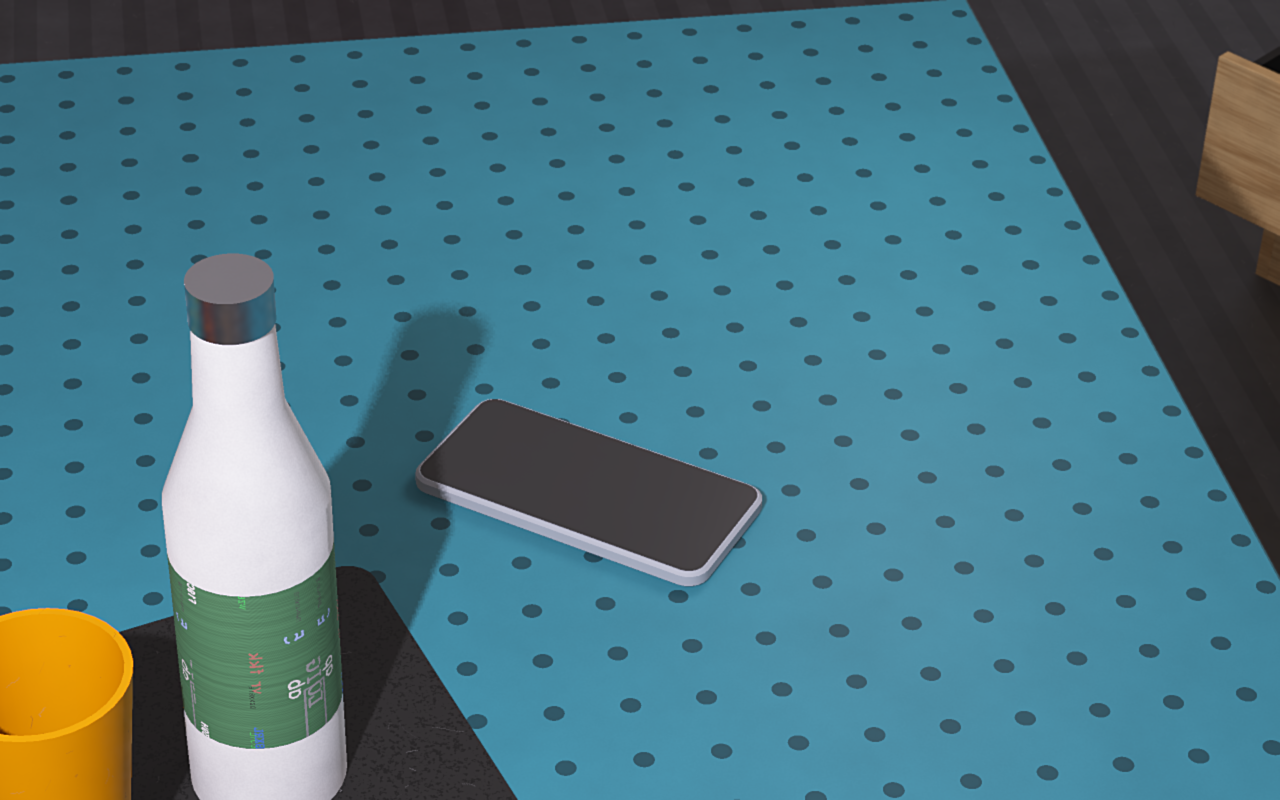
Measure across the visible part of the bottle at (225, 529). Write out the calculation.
Actual size ≈ 5.9 cm
Edges: (165, 534), (332, 523)
Size in the image = √((332 − 165)² + (534 − 523)²) = 167 px
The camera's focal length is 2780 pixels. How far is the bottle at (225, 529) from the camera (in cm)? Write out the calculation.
Distance from the camera = focal length × actual size / size in the image = 2780 × 5.9 / 167 = 98.2 cm
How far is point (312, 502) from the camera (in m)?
0.98
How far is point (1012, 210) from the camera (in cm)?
140.3
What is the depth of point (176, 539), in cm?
98.1
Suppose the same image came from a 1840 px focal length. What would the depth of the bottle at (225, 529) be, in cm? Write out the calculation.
Distance from the camera = focal length × actual size / size in the image = 1840 × 5.9 / 167 = 65.0 cm
